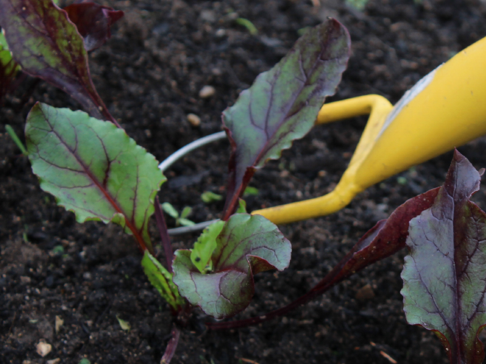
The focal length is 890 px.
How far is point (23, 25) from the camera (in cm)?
37.7
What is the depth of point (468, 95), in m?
0.364
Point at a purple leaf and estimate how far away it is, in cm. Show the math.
Position in the image: (355, 258)
Endpoints: (210, 328), (436, 194)
Span in pixels = √((436 - 210)² + (328 - 194)²) = 263 px
Physical span ≈ 10.7 cm
Distance = focal length × physical span / span in pixels = 890 × 10.7 / 263 = 36.2 cm
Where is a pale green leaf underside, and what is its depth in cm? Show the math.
Position in the image: (93, 168)
Endpoints: (28, 117), (151, 214)
Span in pixels = √((151 - 28)² + (214 - 117)²) = 157 px
Physical span ≈ 6.5 cm
Distance = focal length × physical span / span in pixels = 890 × 6.5 / 157 = 36.8 cm
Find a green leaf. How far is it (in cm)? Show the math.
Position in the image: (282, 104)
Endpoints: (225, 217), (342, 26)
Span in pixels = √((342 - 225)² + (217 - 26)²) = 224 px
Physical span ≈ 9.9 cm
Distance = focal length × physical span / span in pixels = 890 × 9.9 / 224 = 39.3 cm
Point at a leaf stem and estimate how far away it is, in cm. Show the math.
Position in the image: (163, 233)
Endpoints: (156, 197), (171, 272)
Span in pixels = √((171 - 156)² + (272 - 197)²) = 76 px
Physical span ≈ 3.4 cm
Distance = focal length × physical span / span in pixels = 890 × 3.4 / 76 = 39.8 cm
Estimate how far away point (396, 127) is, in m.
0.388
